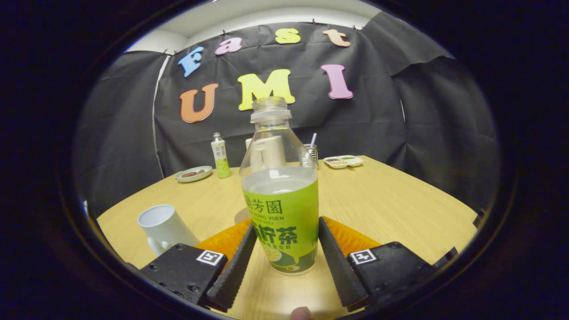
- pixel (177, 168) depth from viewpoint: 83.0 centimeters
- pixel (401, 166) depth from viewpoint: 74.5 centimeters
- pixel (275, 238) depth from viewpoint: 10.6 centimeters
- pixel (180, 176) depth from viewpoint: 60.0 centimeters
- pixel (179, 188) depth from viewpoint: 47.4 centimeters
- pixel (198, 127) depth from viewpoint: 77.8 centimeters
